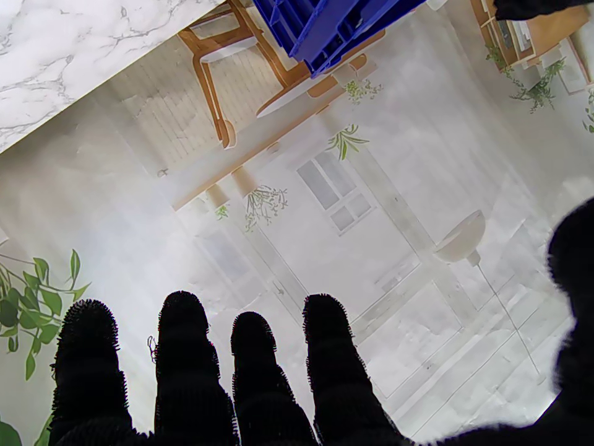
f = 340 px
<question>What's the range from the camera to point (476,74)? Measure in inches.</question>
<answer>I'd say 31.2 in.</answer>
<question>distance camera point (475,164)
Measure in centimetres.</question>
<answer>Close to 75.9 cm.</answer>
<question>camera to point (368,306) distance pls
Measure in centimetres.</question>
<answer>Somewhere near 66.2 cm.</answer>
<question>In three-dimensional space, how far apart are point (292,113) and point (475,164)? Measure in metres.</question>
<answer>Estimated: 0.416 m.</answer>
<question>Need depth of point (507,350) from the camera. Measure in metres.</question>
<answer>About 0.759 m from the camera.</answer>
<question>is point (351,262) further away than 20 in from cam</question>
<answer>Yes.</answer>
